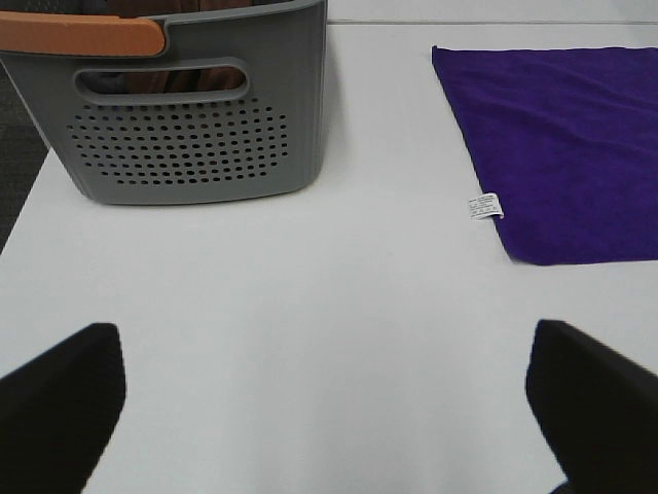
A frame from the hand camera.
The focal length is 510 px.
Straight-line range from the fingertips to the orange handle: 29.0 centimetres.
